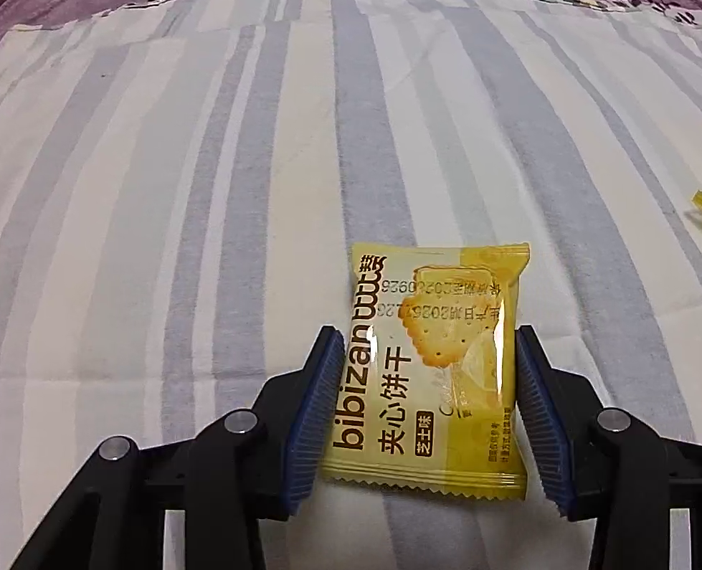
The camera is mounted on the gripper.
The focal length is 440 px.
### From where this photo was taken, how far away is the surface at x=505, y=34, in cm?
25.8

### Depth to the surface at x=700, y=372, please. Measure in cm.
13.0

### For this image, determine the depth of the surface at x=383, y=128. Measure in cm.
20.4

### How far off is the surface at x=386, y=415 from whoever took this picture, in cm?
11.0

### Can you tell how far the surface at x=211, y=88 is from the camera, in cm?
23.4

